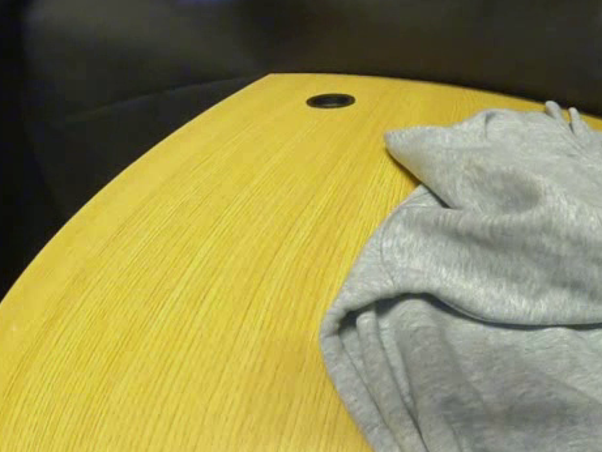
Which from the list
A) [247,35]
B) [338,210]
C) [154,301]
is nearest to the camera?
[154,301]

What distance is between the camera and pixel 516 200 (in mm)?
190

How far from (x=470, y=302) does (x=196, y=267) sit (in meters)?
0.16

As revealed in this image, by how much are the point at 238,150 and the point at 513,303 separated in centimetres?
28.1

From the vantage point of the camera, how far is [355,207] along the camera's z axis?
0.914ft

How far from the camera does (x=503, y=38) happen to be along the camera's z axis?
0.42 metres

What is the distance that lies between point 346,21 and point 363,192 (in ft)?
1.03

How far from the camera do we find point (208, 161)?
361 millimetres

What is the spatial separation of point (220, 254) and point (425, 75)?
0.38 meters

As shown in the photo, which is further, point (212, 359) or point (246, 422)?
point (212, 359)

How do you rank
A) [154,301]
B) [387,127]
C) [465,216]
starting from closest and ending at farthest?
[465,216] → [154,301] → [387,127]

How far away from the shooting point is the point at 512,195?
19.3cm

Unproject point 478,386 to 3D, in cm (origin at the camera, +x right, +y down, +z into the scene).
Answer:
(6.8, 7.1, 14.1)

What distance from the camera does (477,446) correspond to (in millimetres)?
119

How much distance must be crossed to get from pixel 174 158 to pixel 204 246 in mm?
156

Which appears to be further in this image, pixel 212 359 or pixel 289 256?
pixel 289 256

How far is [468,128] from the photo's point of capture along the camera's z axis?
32.4 centimetres

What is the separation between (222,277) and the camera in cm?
23.5

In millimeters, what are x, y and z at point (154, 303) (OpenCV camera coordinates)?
(-85, 43, 226)

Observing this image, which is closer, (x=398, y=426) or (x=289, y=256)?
(x=398, y=426)

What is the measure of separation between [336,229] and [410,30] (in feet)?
1.13

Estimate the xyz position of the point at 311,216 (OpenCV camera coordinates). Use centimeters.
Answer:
(0.6, -0.7, 27.4)

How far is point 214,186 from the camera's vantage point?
0.32m
